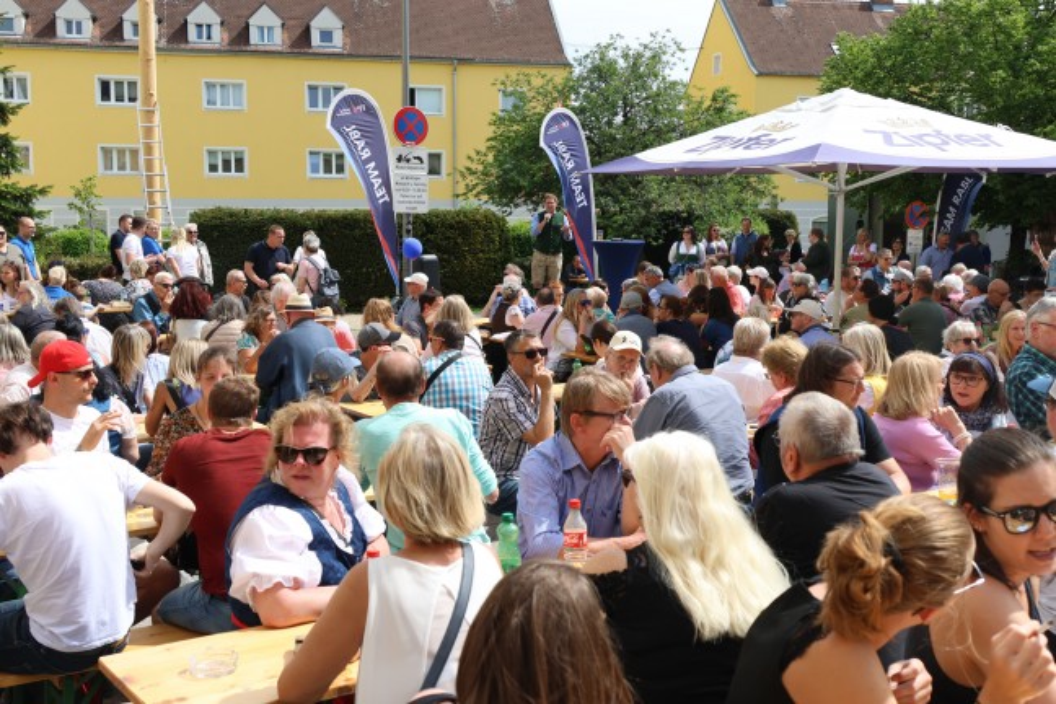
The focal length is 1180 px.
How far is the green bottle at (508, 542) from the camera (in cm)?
471.9
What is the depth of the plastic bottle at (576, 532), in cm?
448.0
